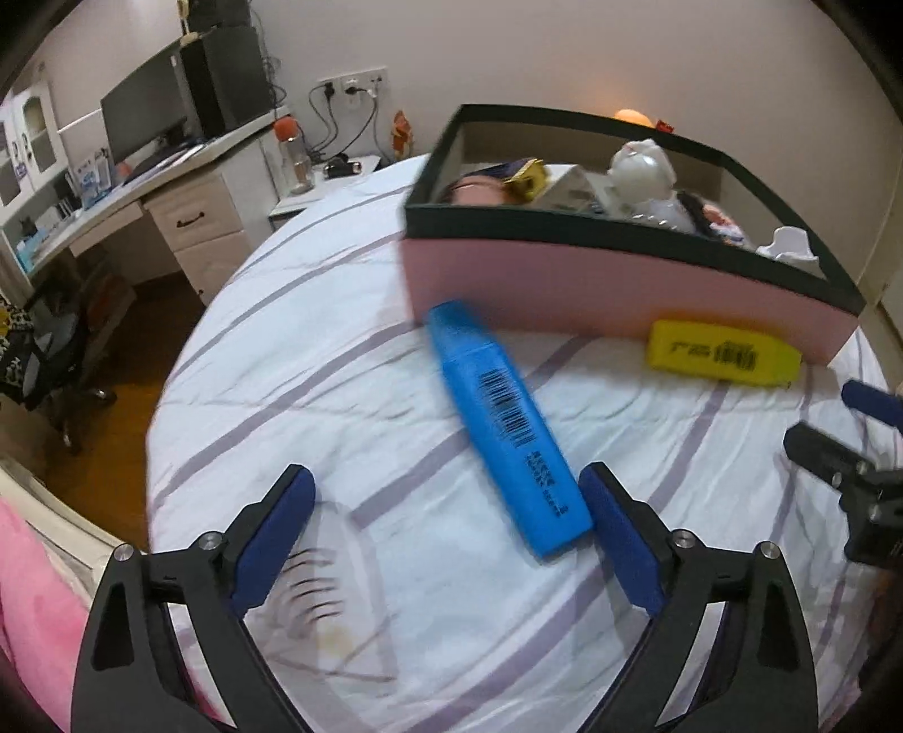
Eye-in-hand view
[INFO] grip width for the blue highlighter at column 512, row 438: 24 millimeters.
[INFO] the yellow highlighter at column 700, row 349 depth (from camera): 123 millimeters.
